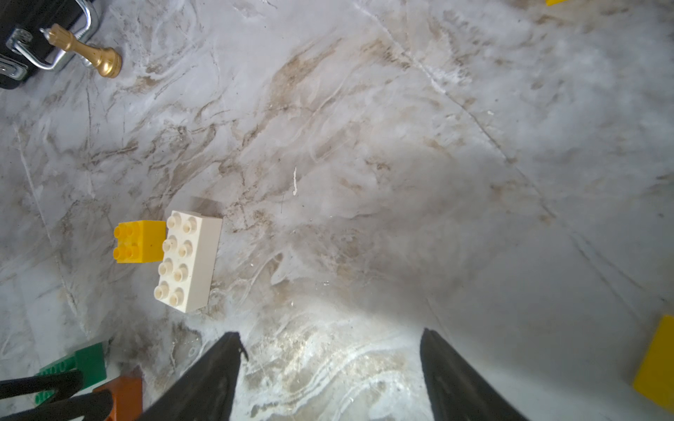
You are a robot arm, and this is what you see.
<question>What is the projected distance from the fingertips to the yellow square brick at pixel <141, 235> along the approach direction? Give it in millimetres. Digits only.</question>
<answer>95</answer>
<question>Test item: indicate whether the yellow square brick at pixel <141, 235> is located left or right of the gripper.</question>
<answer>left</answer>
